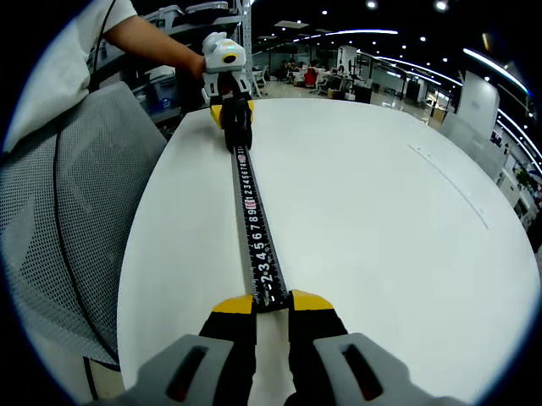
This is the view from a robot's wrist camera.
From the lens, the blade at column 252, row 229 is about 0.16 m away.
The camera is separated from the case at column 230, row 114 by 0.25 m.
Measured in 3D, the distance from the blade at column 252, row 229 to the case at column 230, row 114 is 0.20 m.
